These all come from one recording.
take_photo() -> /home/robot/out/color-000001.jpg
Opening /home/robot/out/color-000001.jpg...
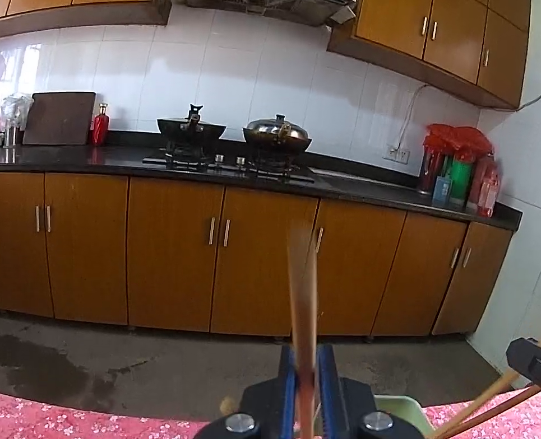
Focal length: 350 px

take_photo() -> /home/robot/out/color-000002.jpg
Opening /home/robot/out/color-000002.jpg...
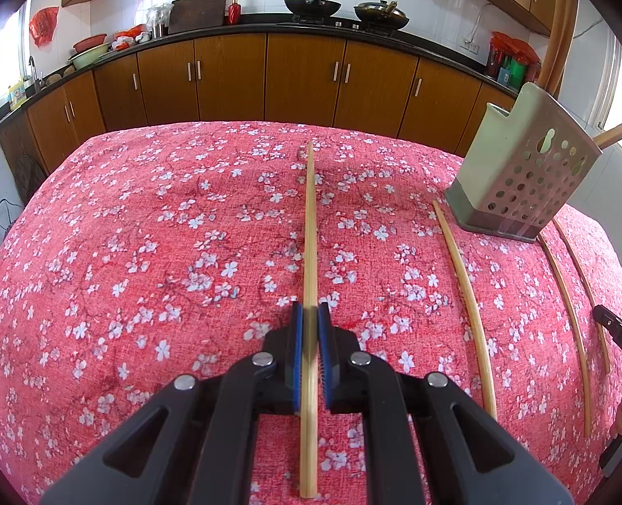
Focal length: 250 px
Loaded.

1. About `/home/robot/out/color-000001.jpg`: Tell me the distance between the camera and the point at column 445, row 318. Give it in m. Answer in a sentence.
The point at column 445, row 318 is at a depth of 1.67 m.
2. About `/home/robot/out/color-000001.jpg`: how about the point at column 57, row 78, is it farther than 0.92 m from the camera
yes
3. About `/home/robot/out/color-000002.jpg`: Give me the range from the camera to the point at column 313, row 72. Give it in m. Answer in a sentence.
Measured from the camera, the point at column 313, row 72 is 1.00 m away.
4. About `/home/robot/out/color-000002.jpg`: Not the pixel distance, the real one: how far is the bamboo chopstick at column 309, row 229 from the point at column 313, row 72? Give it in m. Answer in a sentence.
Taking depth into account, the bamboo chopstick at column 309, row 229 and the point at column 313, row 72 are 1.21 m apart.
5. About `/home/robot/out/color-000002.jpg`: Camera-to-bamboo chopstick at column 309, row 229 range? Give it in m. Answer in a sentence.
The bamboo chopstick at column 309, row 229 has a depth from the camera of 0.16 m.
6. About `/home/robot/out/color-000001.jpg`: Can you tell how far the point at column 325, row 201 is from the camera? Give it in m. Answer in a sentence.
The depth at the point at column 325, row 201 is 1.39 m.
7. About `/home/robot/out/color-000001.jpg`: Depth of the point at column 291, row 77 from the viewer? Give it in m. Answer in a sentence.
From the lens, the point at column 291, row 77 is about 1.77 m away.
